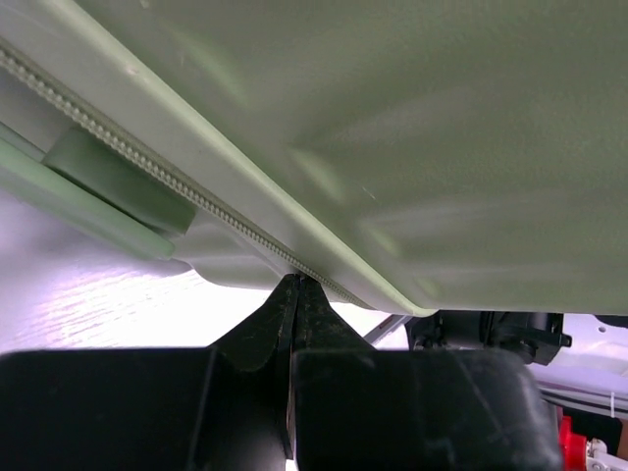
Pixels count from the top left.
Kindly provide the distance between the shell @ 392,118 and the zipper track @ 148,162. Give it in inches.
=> roughly 2.3 inches
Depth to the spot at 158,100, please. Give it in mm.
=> The spot at 158,100 sits about 74 millimetres away.
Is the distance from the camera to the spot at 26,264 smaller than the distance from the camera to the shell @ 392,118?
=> no
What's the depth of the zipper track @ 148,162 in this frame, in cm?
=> 9.0 centimetres or so.
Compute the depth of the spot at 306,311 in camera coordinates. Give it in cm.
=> About 10.5 centimetres from the camera.
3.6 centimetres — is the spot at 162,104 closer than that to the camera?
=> no
